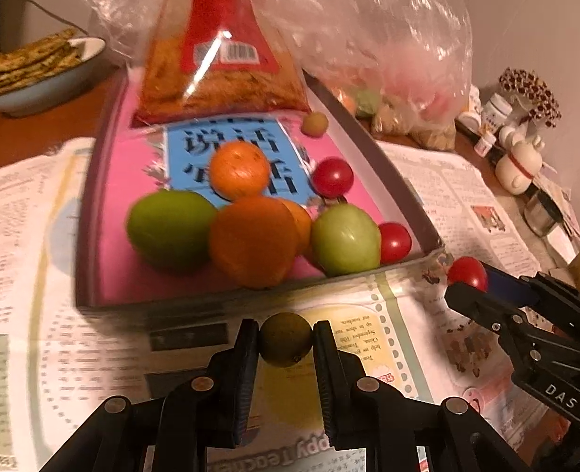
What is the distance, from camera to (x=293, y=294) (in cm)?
14.5

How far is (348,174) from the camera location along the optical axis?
21.5 centimetres

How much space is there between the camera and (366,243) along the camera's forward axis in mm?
155

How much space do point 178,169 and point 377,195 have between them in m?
0.17

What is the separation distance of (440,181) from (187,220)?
0.31 meters

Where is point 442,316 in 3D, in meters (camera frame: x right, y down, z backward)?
(0.120, 0.062, -0.200)

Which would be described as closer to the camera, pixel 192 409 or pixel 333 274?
pixel 192 409

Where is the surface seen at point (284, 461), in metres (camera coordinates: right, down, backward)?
(-0.003, 0.115, -0.117)

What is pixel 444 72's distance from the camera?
262 mm

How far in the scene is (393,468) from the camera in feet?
0.14

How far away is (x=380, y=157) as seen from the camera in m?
0.24

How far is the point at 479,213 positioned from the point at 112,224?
15.24 inches

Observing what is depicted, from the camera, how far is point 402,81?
0.30m

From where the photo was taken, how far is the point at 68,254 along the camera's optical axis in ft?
0.49

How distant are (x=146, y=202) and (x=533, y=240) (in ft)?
1.62

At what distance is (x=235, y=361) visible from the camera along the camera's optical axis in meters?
0.09

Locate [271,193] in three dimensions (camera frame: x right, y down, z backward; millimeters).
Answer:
(-14, -31, -215)

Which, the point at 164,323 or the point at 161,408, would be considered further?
the point at 164,323

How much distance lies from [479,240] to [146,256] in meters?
0.32

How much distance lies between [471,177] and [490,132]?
0.22 metres

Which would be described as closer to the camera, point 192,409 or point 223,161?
point 192,409

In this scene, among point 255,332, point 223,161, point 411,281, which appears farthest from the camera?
point 411,281

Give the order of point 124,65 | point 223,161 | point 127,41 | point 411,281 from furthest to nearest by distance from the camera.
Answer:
point 127,41 → point 124,65 → point 411,281 → point 223,161
